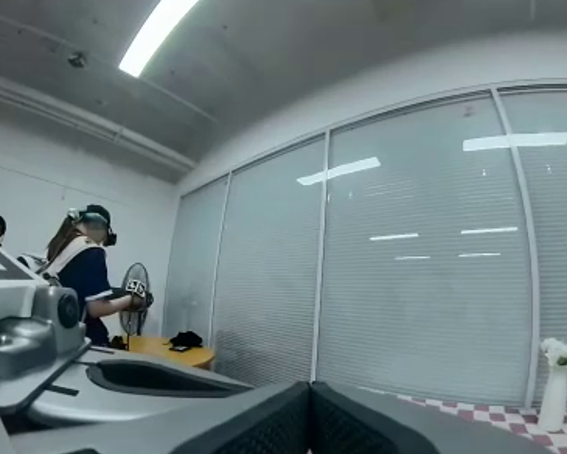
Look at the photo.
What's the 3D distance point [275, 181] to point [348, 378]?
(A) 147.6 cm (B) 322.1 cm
A

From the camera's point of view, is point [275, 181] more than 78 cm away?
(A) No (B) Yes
B

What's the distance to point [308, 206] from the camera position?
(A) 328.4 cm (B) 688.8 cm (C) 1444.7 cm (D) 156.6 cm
D

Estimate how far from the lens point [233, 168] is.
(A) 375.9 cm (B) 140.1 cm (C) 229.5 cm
C

